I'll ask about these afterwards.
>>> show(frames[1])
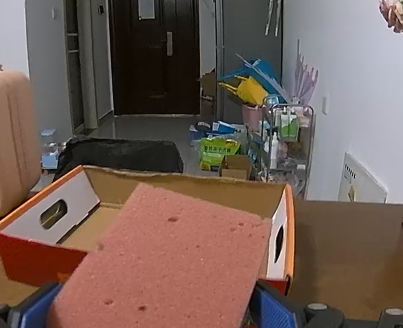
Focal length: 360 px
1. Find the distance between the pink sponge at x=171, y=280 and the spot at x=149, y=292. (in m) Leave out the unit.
0.01
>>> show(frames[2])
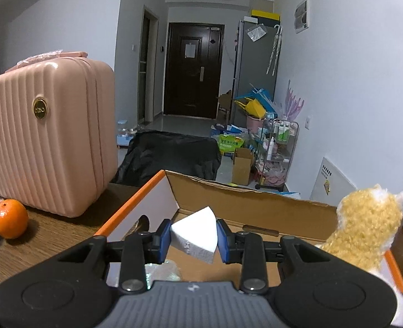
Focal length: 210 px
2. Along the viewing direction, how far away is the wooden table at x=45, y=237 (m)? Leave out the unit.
0.23
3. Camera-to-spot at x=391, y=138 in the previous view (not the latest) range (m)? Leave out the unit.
1.07
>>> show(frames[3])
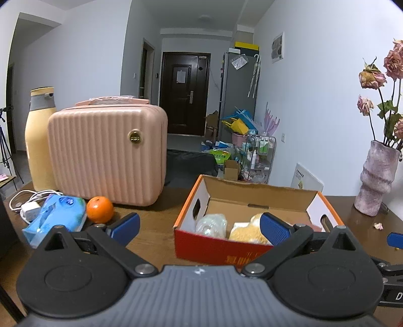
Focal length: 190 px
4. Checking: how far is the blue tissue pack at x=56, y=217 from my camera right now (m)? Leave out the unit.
0.27
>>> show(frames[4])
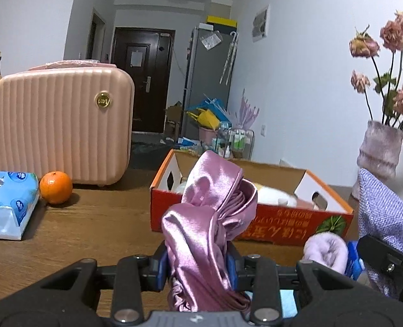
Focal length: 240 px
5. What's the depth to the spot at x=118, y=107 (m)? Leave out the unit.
0.40
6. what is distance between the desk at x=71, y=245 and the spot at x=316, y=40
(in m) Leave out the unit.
1.54
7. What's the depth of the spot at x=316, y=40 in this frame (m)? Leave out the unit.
1.20
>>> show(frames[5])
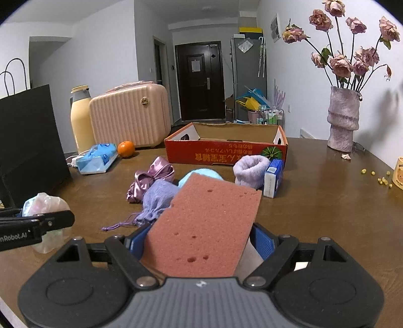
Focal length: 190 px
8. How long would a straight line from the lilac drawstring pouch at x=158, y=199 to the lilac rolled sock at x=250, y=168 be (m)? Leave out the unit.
0.18
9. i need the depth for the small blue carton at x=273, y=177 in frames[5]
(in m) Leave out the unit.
0.33
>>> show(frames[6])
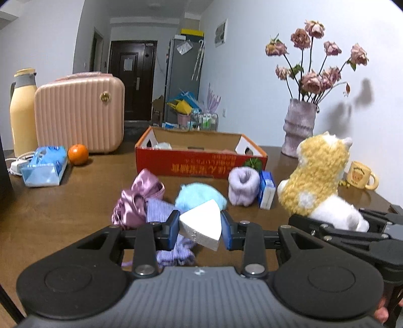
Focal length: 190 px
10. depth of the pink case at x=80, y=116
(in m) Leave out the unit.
0.45
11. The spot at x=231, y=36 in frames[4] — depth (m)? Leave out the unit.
2.76
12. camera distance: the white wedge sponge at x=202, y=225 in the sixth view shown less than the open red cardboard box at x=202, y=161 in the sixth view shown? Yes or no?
yes
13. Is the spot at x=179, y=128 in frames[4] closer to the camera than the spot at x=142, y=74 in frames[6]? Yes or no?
yes
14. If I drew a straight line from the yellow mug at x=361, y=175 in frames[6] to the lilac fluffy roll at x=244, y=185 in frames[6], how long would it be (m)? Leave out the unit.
0.51
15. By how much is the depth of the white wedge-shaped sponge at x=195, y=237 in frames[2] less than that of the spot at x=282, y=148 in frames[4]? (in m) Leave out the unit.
1.47
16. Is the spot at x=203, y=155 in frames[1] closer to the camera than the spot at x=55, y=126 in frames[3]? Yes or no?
no
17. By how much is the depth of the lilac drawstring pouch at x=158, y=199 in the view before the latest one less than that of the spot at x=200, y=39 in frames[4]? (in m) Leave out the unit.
2.42
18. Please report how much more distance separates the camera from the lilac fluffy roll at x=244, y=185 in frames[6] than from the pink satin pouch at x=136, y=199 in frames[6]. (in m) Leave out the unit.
0.08
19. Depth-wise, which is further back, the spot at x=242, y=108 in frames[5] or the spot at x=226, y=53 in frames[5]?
spot at x=226, y=53 in frames[5]
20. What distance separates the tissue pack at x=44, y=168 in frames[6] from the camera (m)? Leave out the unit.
0.31
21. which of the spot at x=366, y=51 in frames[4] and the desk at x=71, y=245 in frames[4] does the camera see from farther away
spot at x=366, y=51 in frames[4]
